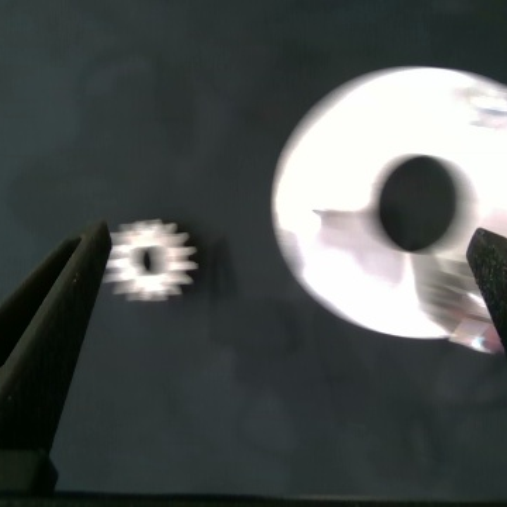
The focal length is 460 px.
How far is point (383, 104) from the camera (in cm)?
22.7
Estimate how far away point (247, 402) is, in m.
0.255
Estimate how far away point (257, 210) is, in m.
0.245
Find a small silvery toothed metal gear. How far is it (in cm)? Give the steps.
Pixel: (149, 262)
Edge pixels: (147, 300), (154, 220)
Apparent size = √((154 - 147)² + (300 - 220)²) = 80 px
Physical size ≈ 4.1 cm
Depth = focal length · physical size / apparent size = 460 · 4.1 / 80 = 23.6 cm
